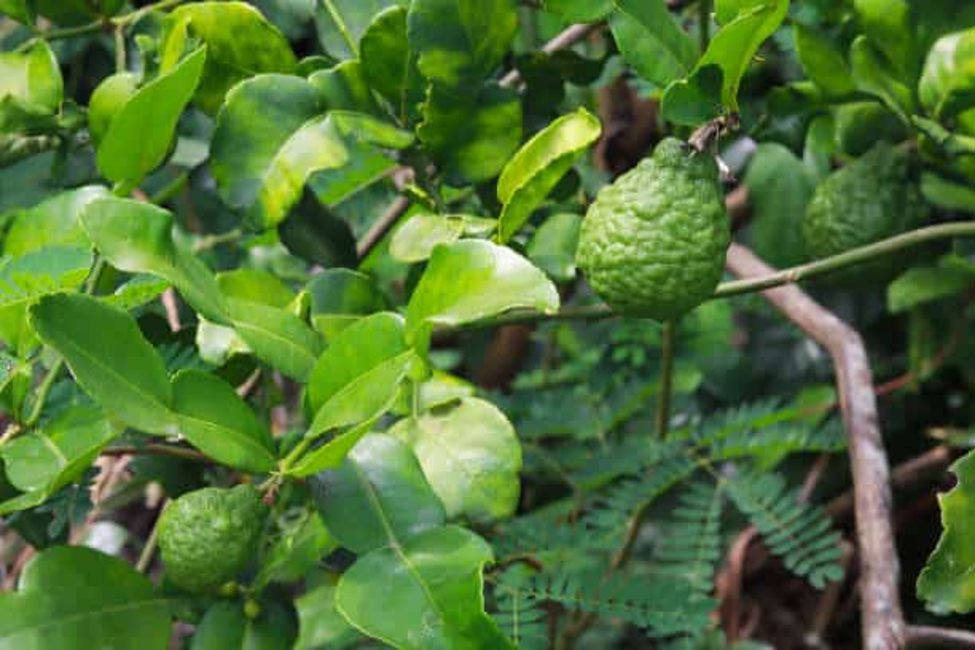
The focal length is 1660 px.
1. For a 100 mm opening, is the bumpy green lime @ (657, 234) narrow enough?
yes
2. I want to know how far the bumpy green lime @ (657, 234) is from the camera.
58 cm
